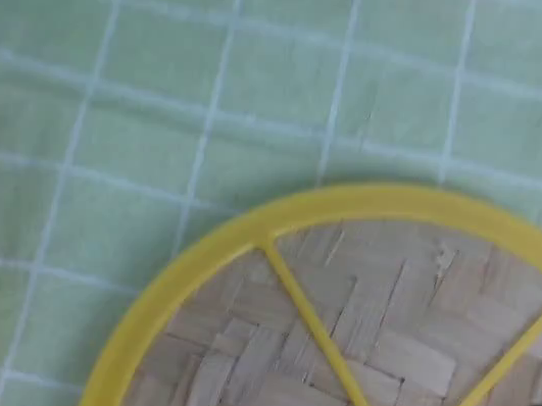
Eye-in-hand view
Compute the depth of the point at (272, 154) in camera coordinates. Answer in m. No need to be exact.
0.37 metres.
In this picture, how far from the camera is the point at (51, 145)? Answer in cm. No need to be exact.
37 centimetres.
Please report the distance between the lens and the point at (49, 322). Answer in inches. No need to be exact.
14 inches.
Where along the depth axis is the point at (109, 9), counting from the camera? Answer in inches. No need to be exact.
15 inches.
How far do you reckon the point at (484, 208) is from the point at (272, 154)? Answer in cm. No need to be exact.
9 centimetres.
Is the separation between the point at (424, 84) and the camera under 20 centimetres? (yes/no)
No.
